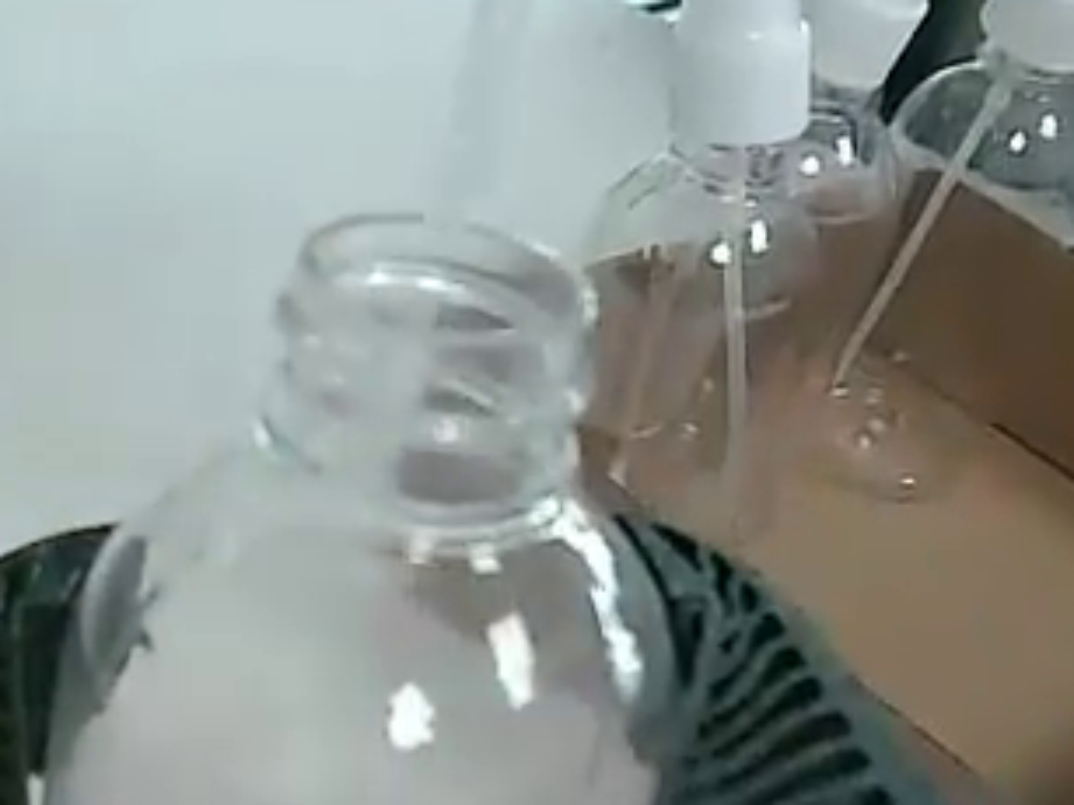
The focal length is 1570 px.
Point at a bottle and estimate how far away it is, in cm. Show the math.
Pixel: (708, 243)
Endpoints: (603, 203), (799, 203)
Span in pixels = 799 - 603 = 196 px
True span ≈ 3.4 cm
Distance from the camera = focal length * true span / span in pixels = 1570 * 3.4 / 196 = 27.2 cm
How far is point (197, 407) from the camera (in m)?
0.370
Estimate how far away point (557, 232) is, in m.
0.460
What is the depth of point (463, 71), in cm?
54.1
